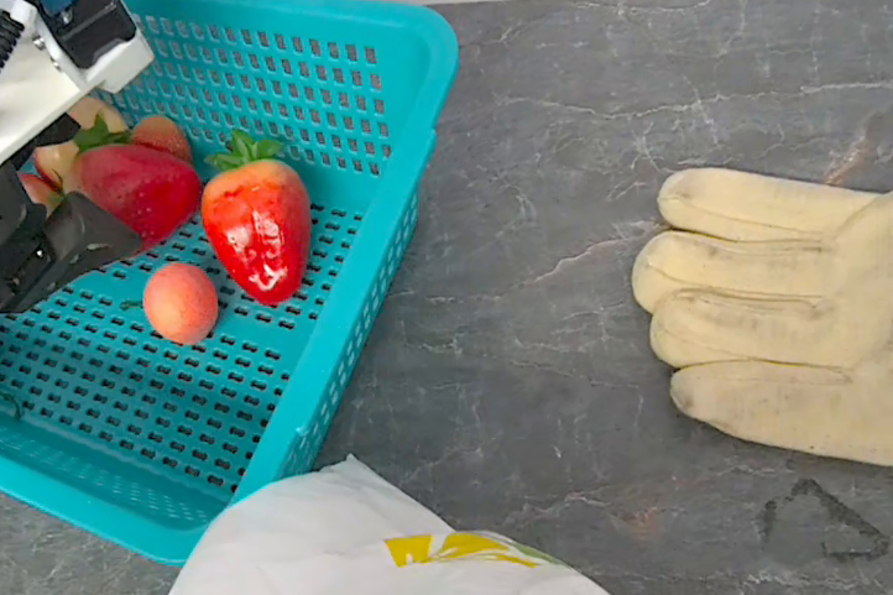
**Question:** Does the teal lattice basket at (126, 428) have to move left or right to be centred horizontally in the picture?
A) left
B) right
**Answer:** B) right

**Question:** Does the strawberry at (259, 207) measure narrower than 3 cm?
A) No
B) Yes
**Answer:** A) No

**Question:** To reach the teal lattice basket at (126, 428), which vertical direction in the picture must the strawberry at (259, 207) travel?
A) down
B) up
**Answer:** A) down

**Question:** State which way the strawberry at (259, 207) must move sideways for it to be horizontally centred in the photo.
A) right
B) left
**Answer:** A) right

